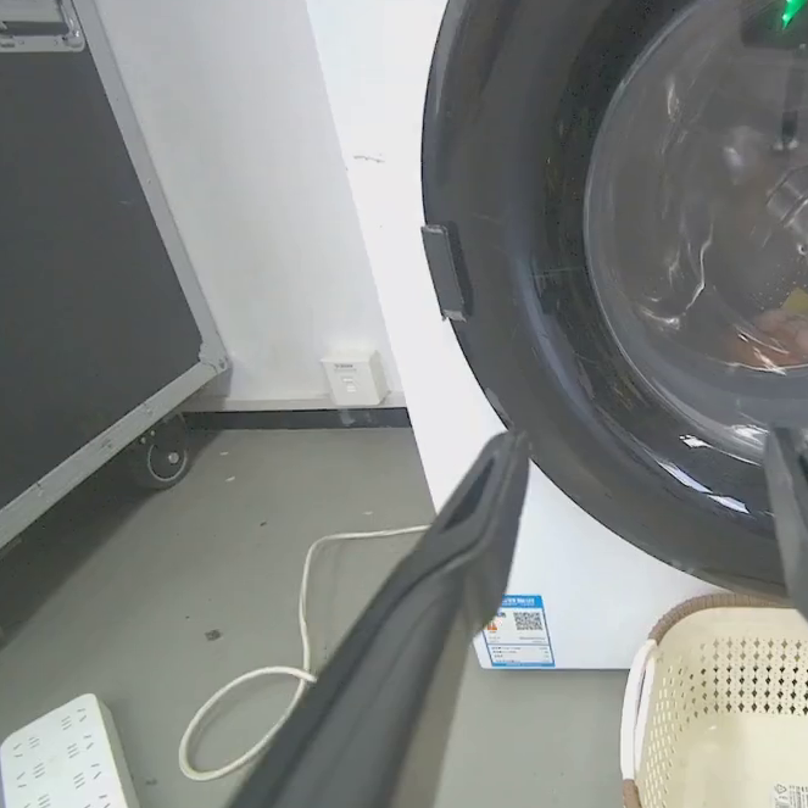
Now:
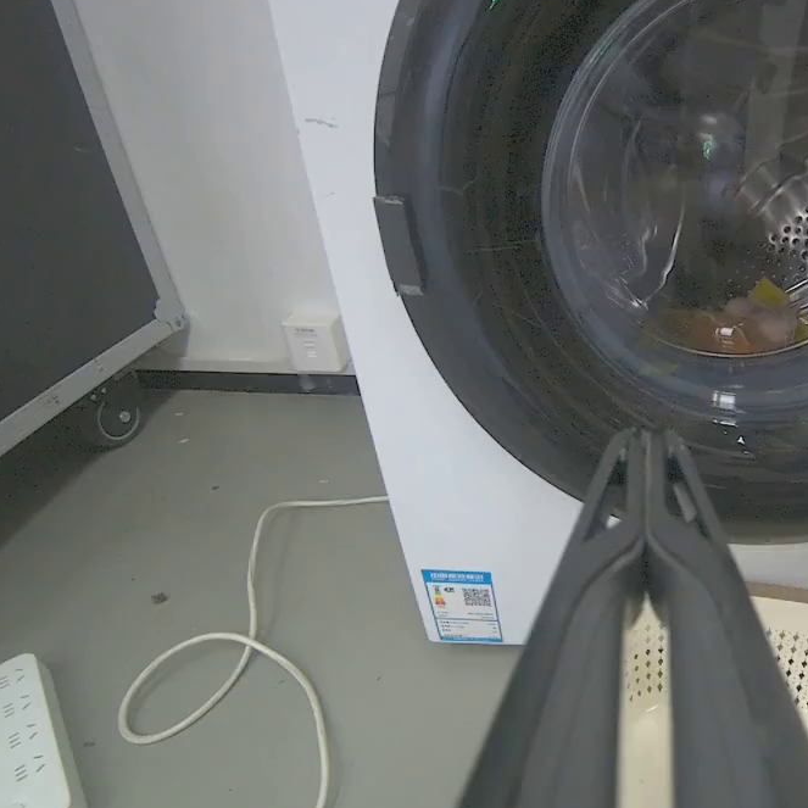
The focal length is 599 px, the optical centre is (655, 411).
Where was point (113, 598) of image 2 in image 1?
[169, 637]
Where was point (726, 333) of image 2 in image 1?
[765, 346]
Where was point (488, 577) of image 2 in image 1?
[538, 600]
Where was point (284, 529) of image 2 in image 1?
[332, 562]
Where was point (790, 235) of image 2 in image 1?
out of view
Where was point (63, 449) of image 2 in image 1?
[116, 492]
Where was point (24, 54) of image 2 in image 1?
[70, 114]
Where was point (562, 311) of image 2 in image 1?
[605, 330]
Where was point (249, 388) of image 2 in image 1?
[291, 425]
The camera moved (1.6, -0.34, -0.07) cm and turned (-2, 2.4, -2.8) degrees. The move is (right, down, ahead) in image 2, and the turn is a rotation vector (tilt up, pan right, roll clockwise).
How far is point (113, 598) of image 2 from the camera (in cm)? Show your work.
Match in image 1: (169, 637)
Lens distortion: too large to triangulate
Depth by eye ~ 72.3 cm
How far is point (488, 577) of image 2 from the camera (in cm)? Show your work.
Match in image 1: (538, 600)
Lens distortion: small
Corrected for the turn = (538, 600) rotated by (2, -2.4, 2.8) degrees = (504, 572)
Disparity in x = 504 - 488 = 16 px
Pixels from centre = 504 - 655 = -151 px
Depth = (focal length * move right - pixels from centre * move ahead) / disparity = (599 * 1.6 - (-151) * (-0.07)) / 16 = (958.4 - 10.57) / 16 = 947.83 / 16 = 59.2 cm
